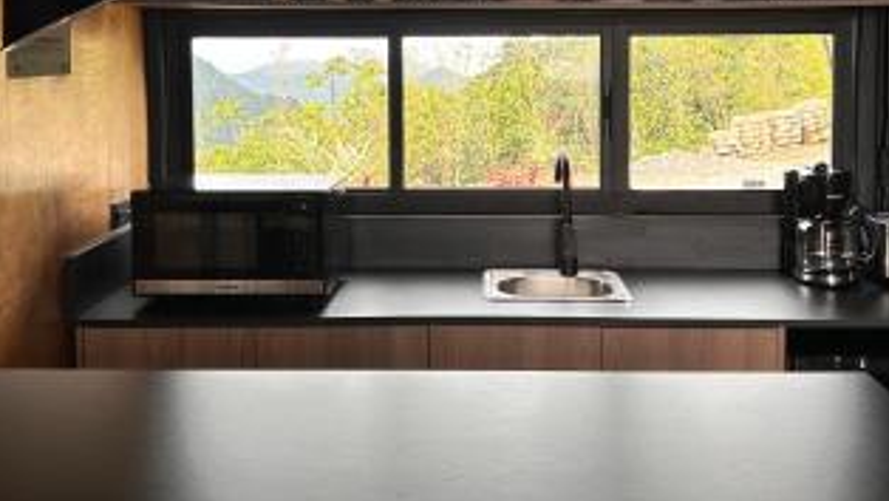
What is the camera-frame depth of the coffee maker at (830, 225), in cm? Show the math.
Edge pixels: (825, 162), (825, 288)
Actual size across the view ≈ 40.0 cm
Apparent size = 288 − 162 = 126 px
Focal length ≈ 1080 px
Depth = focal length × actual size / apparent size = 1080 × 40.0 / 126 = 342.9 cm
